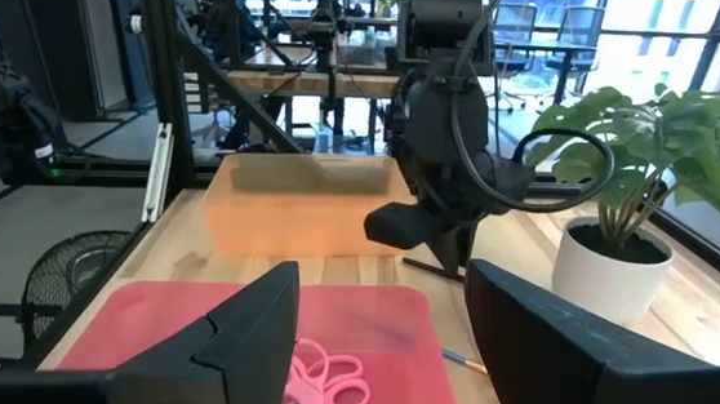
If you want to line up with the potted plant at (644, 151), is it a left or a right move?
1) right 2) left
1
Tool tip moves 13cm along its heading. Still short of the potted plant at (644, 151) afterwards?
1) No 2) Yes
2
